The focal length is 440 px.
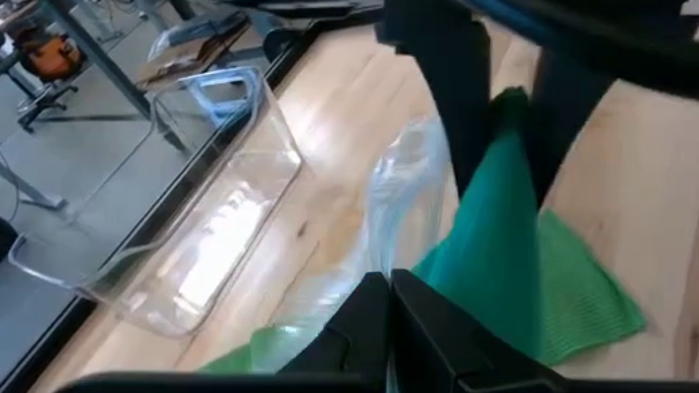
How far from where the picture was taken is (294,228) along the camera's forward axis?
1.341 feet

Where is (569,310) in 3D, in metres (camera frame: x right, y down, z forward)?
(0.129, 0.067, 0.255)

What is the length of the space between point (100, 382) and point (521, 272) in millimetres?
100

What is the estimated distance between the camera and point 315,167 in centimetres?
45.9

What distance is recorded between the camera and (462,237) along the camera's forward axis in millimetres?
113

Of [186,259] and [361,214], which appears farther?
[186,259]

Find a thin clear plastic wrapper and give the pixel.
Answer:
(400, 201)

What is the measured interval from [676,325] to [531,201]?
6.96 inches

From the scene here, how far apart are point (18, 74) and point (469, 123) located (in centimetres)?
566.5

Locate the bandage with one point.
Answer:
[516, 273]

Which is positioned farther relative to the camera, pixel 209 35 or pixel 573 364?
pixel 209 35

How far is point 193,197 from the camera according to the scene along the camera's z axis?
520 millimetres

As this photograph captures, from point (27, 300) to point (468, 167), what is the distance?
2831mm

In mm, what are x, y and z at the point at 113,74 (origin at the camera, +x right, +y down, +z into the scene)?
(-1216, -628, 2245)

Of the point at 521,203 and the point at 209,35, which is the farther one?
the point at 209,35

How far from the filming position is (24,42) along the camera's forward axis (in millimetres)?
4465

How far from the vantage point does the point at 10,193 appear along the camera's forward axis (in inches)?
126.75

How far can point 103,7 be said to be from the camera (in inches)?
137.79

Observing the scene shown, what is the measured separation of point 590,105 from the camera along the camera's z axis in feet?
0.39
